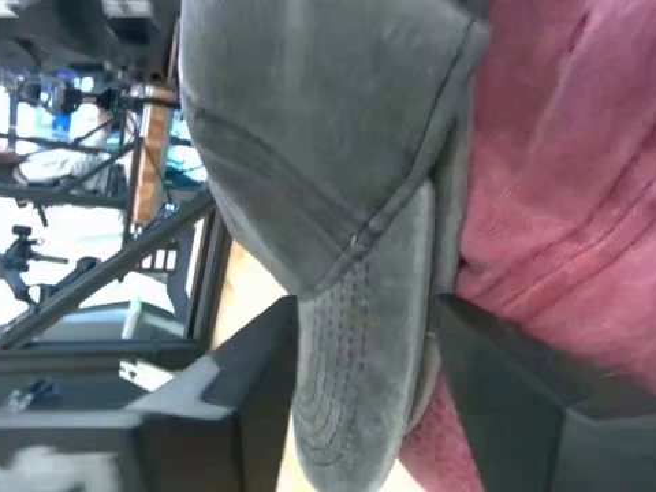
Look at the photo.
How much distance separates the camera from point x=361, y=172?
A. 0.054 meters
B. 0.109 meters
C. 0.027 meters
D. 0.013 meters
B
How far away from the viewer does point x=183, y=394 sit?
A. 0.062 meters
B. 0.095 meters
A
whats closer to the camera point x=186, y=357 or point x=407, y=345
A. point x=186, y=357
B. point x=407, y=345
B
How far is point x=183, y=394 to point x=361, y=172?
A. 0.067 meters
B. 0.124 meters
A
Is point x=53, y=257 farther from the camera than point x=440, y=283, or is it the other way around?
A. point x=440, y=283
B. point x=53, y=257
B
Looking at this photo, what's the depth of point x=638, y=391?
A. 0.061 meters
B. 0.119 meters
A
